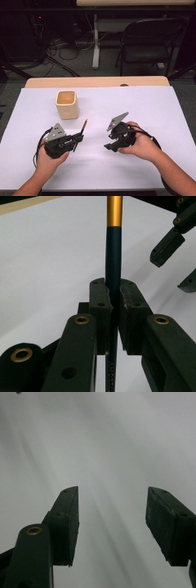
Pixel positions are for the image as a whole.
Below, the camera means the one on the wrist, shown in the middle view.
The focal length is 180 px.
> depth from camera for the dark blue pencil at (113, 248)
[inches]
From the lens, the dark blue pencil at (113, 248) is about 3.5 inches away.
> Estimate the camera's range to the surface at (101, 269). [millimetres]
The estimated depth of the surface at (101, 269) from the camera is 276 millimetres.
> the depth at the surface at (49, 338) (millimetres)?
The range from the camera to the surface at (49, 338) is 186 millimetres.
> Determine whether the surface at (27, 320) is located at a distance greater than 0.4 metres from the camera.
no
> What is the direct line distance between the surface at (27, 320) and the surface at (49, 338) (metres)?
The distance from the surface at (27, 320) to the surface at (49, 338) is 0.035 metres.
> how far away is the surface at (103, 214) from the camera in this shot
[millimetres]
The surface at (103, 214) appears at a camera distance of 415 millimetres.
